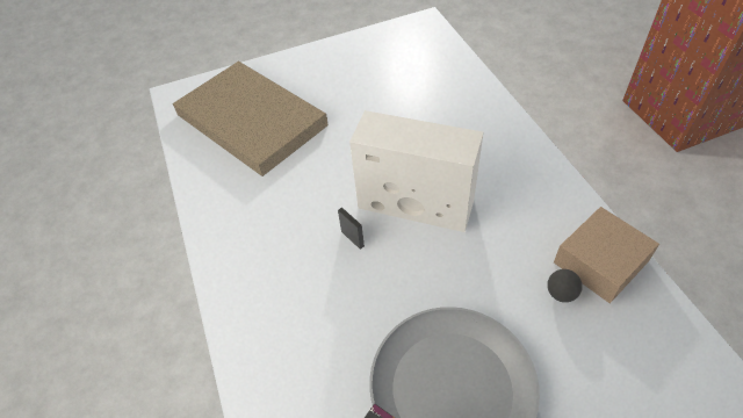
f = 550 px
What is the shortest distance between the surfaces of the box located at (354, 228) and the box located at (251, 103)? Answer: 6.8 inches
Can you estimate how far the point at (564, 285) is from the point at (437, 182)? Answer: 8.1 inches
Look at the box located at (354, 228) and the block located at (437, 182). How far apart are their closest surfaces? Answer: 1.7 inches
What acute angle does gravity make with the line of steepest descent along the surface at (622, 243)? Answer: 90 degrees
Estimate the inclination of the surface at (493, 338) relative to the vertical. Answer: 55 degrees
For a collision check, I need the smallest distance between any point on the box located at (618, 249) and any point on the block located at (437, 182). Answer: 5.0 inches
